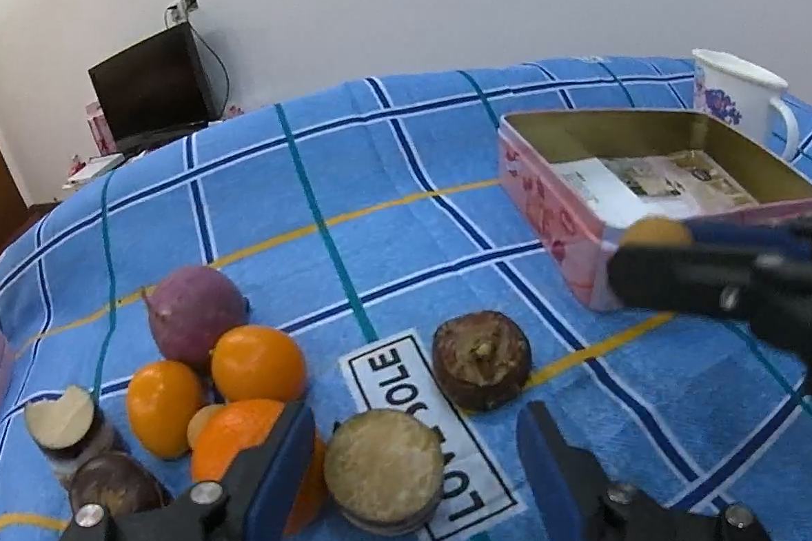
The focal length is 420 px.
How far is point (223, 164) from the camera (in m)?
0.274
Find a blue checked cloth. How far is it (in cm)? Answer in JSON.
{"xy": [358, 219], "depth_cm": 26.7}
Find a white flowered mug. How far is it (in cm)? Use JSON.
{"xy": [737, 102], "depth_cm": 24.5}
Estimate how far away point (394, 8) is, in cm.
109.0
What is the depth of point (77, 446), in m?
0.125
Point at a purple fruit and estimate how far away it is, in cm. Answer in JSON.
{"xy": [194, 309], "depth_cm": 16.3}
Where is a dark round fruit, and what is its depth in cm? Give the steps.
Position in the image: (482, 360)
Endpoints: (433, 373), (530, 350)
Size in the image = sqrt((530 - 433)^2 + (373 - 350)^2) = 100 px
True size: about 3.8 cm
Depth = focal length * true size / size in the image = 420 * 3.8 / 100 = 16.0 cm
